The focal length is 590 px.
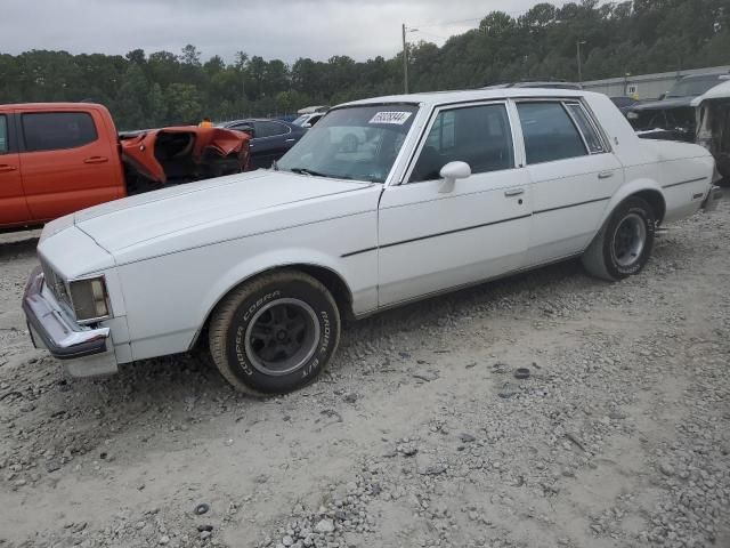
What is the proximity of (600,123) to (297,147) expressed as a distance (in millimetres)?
2427

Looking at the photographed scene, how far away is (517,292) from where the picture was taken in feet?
15.9

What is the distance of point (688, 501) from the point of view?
242 centimetres

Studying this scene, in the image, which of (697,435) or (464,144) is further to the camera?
(464,144)

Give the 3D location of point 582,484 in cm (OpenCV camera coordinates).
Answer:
(94, 91, 255)

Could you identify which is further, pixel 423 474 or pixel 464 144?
pixel 464 144

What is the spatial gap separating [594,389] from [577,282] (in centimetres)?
192

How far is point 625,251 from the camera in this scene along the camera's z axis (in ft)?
16.6

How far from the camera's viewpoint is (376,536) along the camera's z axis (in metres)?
2.30

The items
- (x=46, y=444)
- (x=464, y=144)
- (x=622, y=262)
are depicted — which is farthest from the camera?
(x=622, y=262)

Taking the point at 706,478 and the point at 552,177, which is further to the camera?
the point at 552,177

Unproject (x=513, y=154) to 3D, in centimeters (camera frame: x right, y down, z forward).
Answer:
(104, -83, 412)

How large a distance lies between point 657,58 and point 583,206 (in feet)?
217

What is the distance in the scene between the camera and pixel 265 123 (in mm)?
12461

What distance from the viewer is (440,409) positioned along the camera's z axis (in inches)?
125

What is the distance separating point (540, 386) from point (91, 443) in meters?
2.43

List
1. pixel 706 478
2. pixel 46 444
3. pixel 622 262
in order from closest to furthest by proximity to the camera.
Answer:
pixel 706 478 → pixel 46 444 → pixel 622 262

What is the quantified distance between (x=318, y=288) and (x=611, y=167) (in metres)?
2.73

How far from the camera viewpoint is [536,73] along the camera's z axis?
67875 millimetres

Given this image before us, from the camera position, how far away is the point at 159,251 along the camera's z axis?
2877 mm

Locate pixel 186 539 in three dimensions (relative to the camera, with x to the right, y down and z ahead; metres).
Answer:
(-0.70, 1.05, 2.33)

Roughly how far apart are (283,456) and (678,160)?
4.27 m

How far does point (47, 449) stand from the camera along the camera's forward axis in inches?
117
